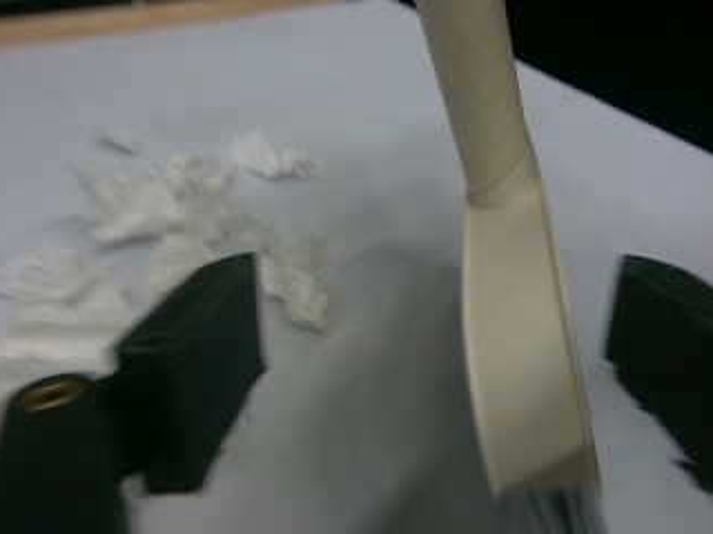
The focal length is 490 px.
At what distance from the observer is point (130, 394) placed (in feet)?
0.223

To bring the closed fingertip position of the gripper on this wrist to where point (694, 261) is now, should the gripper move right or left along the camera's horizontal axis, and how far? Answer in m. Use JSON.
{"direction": "right", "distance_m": 0.190}

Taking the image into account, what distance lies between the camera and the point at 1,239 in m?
0.220

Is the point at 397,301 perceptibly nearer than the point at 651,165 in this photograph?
Yes

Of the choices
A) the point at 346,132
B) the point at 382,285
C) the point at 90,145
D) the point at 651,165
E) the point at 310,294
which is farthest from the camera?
the point at 651,165

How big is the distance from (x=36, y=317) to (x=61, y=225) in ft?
0.192

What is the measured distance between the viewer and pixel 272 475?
0.164m

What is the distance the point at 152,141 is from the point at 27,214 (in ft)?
0.266

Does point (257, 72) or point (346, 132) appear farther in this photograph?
point (257, 72)

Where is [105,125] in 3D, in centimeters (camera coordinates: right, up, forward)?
(-14.5, 8.3, 29.2)

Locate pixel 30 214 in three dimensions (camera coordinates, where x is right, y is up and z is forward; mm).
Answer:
(-150, 24, 233)

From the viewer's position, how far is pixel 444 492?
0.166 m

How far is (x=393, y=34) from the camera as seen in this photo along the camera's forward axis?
18.50 inches

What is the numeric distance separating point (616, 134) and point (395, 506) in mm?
359

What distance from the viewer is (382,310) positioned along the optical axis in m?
0.220

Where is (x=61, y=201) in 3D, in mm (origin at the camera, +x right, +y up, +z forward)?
(-141, 32, 242)

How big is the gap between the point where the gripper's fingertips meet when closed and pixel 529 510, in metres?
0.103

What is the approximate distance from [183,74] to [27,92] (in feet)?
0.307

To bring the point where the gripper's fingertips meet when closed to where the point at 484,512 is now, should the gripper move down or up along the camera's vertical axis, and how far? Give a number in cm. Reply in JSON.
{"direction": "down", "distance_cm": 7.7}

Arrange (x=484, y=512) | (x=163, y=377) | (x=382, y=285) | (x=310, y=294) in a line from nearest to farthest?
(x=163, y=377), (x=484, y=512), (x=310, y=294), (x=382, y=285)

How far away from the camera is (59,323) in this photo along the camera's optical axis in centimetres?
19.0

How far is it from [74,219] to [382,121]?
0.666 feet

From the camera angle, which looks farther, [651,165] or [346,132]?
[651,165]

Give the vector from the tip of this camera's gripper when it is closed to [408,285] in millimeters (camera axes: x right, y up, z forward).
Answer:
(8, -2, 121)

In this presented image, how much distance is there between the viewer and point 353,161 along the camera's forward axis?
11.91 inches

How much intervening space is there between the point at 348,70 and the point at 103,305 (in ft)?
0.922

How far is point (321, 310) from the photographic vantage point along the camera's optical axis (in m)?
0.208
